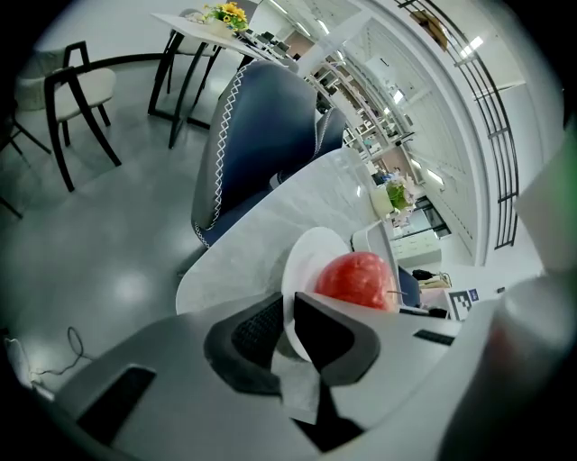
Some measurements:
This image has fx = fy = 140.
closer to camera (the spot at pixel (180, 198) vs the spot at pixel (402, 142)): spot at pixel (180, 198)
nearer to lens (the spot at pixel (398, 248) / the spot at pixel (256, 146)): spot at pixel (256, 146)
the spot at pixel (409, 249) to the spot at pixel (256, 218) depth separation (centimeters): 290
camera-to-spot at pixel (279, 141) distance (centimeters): 27
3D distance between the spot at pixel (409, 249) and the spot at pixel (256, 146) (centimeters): 451
